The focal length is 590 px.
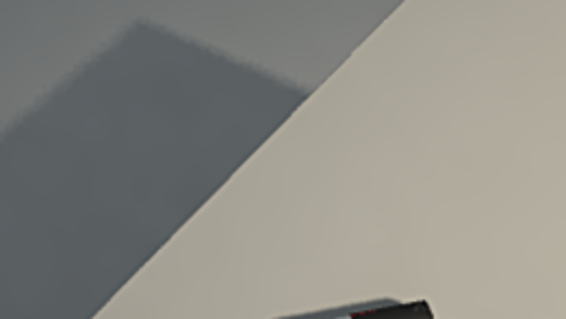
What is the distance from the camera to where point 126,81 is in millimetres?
1924

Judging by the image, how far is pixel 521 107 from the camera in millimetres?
478

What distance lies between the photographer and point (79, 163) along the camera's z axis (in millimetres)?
1710

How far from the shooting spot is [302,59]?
1.893 m

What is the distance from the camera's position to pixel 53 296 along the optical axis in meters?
1.432

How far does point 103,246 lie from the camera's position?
1516 millimetres

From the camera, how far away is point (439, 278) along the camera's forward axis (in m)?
0.396
